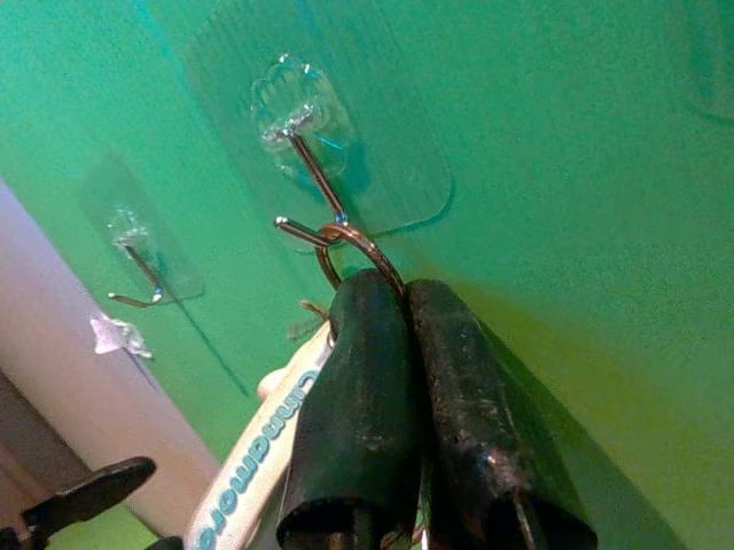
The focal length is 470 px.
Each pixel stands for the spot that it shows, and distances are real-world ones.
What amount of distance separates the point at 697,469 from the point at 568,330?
0.131 ft

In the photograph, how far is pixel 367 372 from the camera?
6.4cm

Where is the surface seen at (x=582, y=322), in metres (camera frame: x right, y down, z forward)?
(0.043, 0.011, 0.093)

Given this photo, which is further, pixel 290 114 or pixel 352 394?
pixel 290 114

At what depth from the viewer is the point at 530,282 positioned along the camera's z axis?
0.305 ft

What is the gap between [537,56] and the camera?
0.240ft

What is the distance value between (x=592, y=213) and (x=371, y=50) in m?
0.050

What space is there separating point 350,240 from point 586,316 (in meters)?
0.053

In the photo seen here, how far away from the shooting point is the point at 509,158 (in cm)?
8.3

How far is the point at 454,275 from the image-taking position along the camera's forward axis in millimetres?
103

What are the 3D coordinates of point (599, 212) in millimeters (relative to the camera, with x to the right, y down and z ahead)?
(40, -10, 81)

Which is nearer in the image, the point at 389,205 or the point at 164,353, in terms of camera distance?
the point at 389,205

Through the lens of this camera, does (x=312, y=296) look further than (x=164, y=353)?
No

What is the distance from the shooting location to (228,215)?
139 mm

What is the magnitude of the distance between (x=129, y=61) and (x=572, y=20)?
0.374 feet

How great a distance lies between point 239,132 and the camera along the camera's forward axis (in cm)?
11.5

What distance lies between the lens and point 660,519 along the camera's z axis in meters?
0.106

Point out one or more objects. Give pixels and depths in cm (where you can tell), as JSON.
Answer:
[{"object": "white tag", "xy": [258, 448], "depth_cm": 10.5}, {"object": "metal ring", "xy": [358, 245]}]
